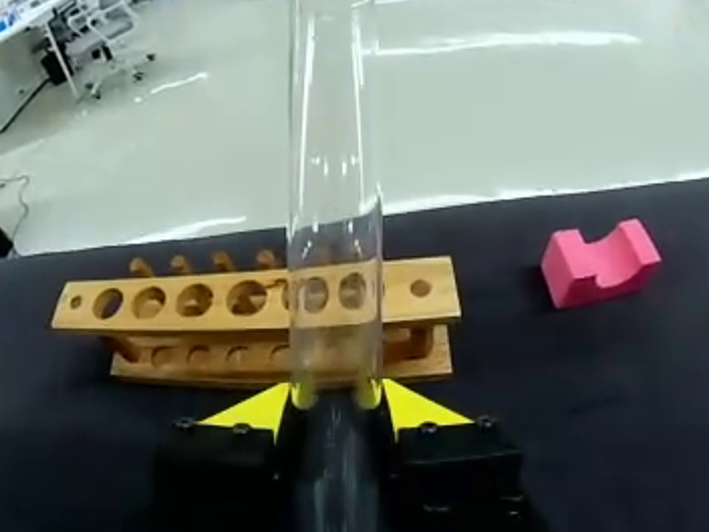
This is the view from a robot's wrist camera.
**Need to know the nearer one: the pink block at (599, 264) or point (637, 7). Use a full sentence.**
Looking at the pink block at (599, 264) and point (637, 7), the camera sits closer to the pink block at (599, 264).

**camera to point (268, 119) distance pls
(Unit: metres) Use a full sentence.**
The distance from the camera to point (268, 119) is 1.90 metres.

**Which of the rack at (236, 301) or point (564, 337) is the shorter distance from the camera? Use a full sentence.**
The rack at (236, 301) and point (564, 337) differ in depth, and the closer of them is the rack at (236, 301).

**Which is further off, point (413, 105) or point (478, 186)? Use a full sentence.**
Of point (413, 105) and point (478, 186), the one with the larger depth is point (413, 105).

